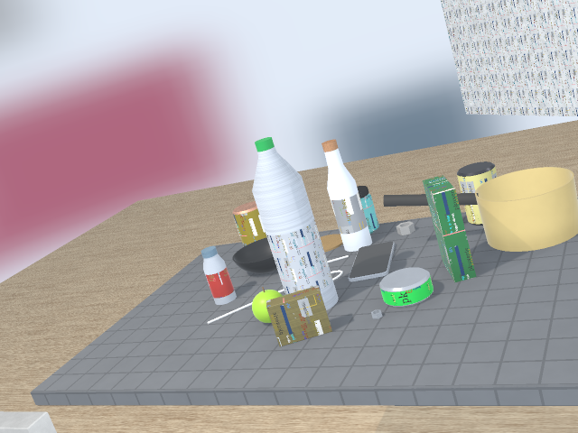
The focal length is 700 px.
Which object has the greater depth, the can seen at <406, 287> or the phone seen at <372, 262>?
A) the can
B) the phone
B
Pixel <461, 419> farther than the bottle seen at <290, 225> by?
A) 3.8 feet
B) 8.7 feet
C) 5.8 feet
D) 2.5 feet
A
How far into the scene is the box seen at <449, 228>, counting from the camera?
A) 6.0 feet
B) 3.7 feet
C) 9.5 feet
B
